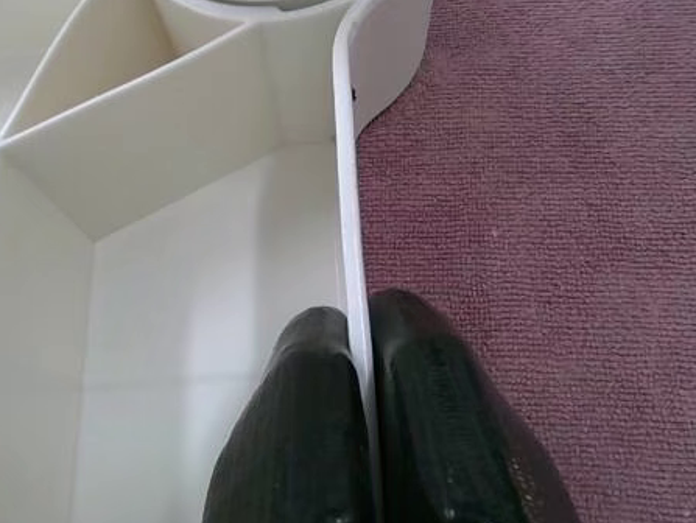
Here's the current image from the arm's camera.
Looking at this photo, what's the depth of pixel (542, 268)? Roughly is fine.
It's 132 mm away.
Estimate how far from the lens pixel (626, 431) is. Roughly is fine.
Its depth is about 118 mm.
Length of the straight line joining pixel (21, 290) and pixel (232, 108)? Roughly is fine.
My estimate is 61 mm.
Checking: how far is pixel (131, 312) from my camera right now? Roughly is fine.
Its depth is about 147 mm.
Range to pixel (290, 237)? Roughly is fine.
The depth is 149 mm.
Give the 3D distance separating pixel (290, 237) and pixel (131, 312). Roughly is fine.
Looks like 42 mm.
